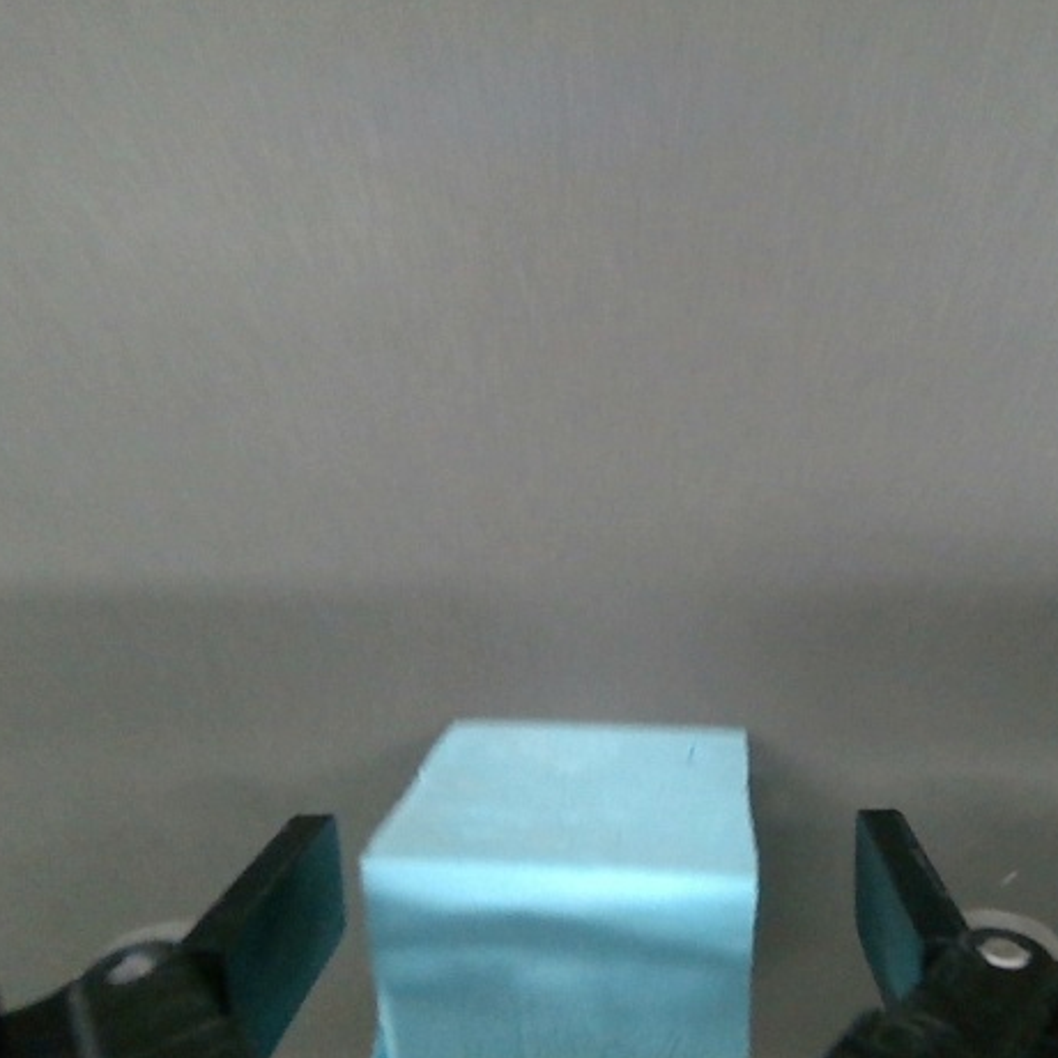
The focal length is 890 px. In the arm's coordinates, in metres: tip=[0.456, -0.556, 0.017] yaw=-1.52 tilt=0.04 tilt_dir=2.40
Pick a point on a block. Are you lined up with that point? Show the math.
Block: pixel (562, 891)
Going straight down, the gripper lands at: (602, 871)
Gap right in the image ≈ -0.002 m
Gap up in the image ≈ 0.012 m (as if seen from straight overhead; perspective puts the point's pixel below the landing spot)
Image right, in the arm's axes = (cos(yaw), sin(yaw)) = (cos(-1.52), sin(-1.52)) = (0.051, -0.999)
Image up, in the arm's axes = (-sin(yaw), cos(yaw)) = (0.999, 0.051)
Move = gap right × image right + gap up × image up = -0.002 × (0.051, -0.999) + 0.012 × (0.999, 0.051) = (0.012, 0.003) m
New position = tip + move = (0.456, -0.556) + (0.012, 0.003) = (0.468, -0.553) m
Length of the move = √(0.012² + 0.003²) = 0.012 m
Lined up (within 0.02 m)? 0.012 < 0.02, so yes
